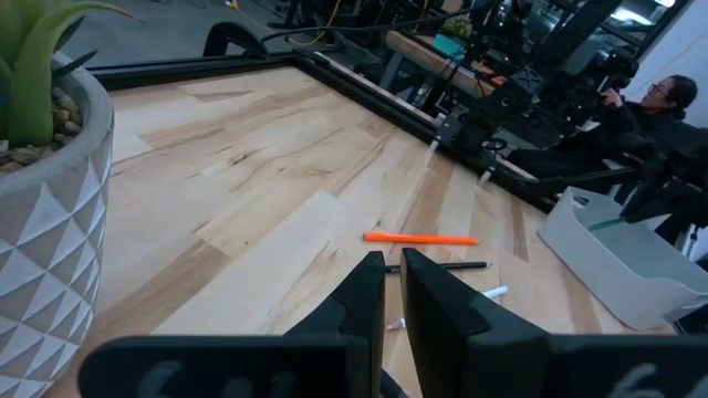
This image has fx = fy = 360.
Input: To push the white faceted pot @ [52, 192] off the farther of the photo's left and right edges, which side of it do I poke, right or left? Format: JSON
Output: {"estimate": "left"}
Input: If you ran np.fliplr on the photo, which side would the white faceted pot @ [52, 192] appear on, left or right? Format: JSON
Output: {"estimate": "right"}
